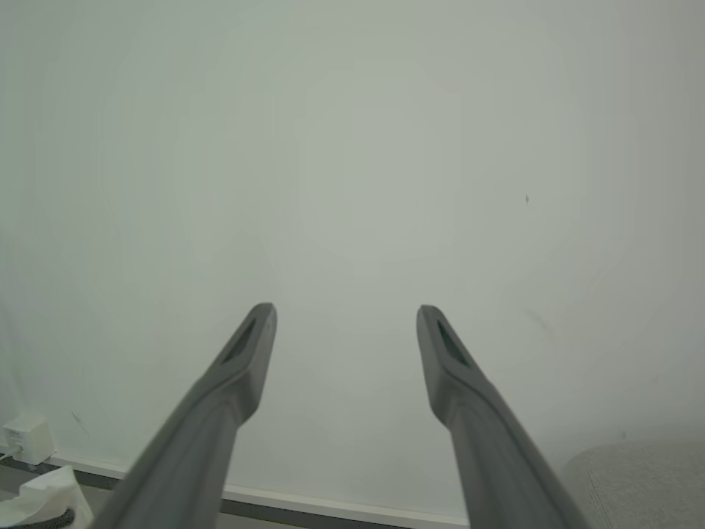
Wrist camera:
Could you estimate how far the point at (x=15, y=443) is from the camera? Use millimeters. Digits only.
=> 750
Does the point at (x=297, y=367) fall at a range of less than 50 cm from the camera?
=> no
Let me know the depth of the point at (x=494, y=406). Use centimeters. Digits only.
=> 7.3
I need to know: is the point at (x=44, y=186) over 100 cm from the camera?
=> no
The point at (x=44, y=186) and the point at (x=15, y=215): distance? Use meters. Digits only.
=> 0.107
